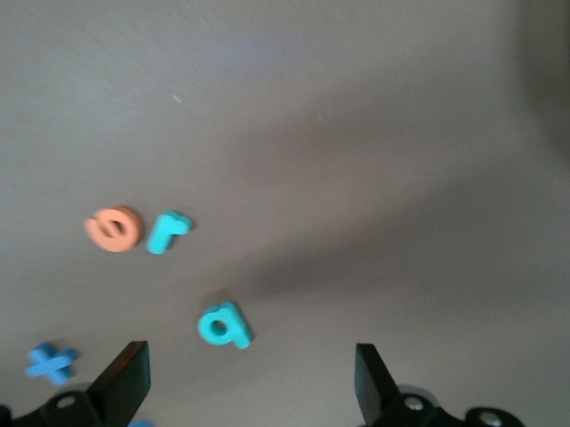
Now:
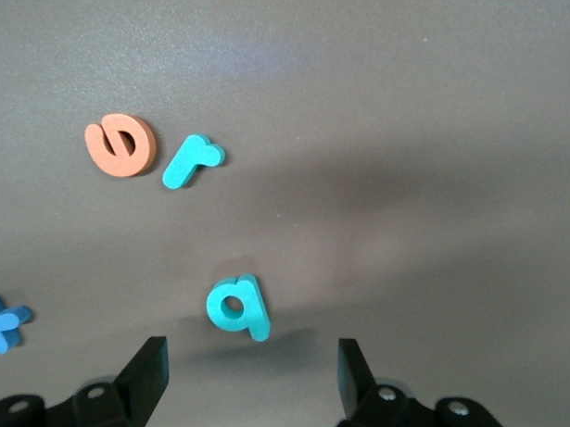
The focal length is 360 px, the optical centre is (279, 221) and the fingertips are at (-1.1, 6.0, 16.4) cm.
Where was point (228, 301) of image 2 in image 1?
[215, 323]
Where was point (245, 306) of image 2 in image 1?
[228, 325]
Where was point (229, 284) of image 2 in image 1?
[213, 312]
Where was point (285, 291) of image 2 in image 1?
[257, 308]
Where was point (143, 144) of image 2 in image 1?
[129, 226]
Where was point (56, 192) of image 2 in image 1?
[75, 267]
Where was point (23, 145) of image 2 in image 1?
[43, 239]
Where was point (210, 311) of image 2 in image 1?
[202, 334]
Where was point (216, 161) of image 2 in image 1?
[184, 230]
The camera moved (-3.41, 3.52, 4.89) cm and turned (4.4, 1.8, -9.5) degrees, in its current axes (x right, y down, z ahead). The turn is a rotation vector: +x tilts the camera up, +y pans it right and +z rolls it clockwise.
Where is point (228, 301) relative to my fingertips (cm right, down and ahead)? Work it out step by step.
In image 1: (215, 323)
Lens distortion: small
Without the rotation = (215, 323) rotated by (-4.4, -1.8, 9.5) degrees = (183, 341)
Parallax in x = 183 - 228 = -45 px
Pixels from centre = 183 - 279 = -96 px
Depth = (focal length * move right - pixels from centre * move ahead) / parallax = (360 * (-3.41) - (-96) * 4.89) / (-45) = (-1227.6 - (-469.44)) / (-45) = -758.16 / (-45) = 16.8 cm
Right of the camera = (x - centre x) * depth / focal length = (228 - 279) * 16.8 / 360 = -2.4 cm
Down from the camera = (y - centre y) * depth / focal length = (301 - 221) * 16.8 / 360 = 3.7 cm
From the fingertips = (right, down, depth) - fingertips = (-2.4, 3.7, 16.8) - (-1.1, 6.0, 16.4) = (-1.3, -2.3, 0.4) cm
Would the fingertips close on that exact spot? no
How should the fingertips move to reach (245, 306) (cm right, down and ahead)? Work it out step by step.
In image 1: (228, 325)
Lens distortion: small
Without the rotation = (228, 325) rotated by (-4.4, -1.8, 9.5) degrees = (196, 345)
Parallax in x = 196 - 245 = -49 px
Pixels from centre = 196 - 279 = -83 px
Depth = (focal length * move right - pixels from centre * move ahead) / parallax = (360 * (-3.41) - (-83) * 4.89) / (-49) = (-1227.6 - (-405.87)) / (-49) = -821.73 / (-49) = 16.8 cm
Right of the camera = (x - centre x) * depth / focal length = (245 - 279) * 16.8 / 360 = -1.6 cm
Down from the camera = (y - centre y) * depth / focal length = (306 - 221) * 16.8 / 360 = 4.0 cm
From the fingertips = (right, down, depth) - fingertips = (-1.6, 4.0, 16.8) - (-1.1, 6.0, 16.4) = (-0.5, -2.0, 0.4) cm
Would the fingertips close on that exact spot? no
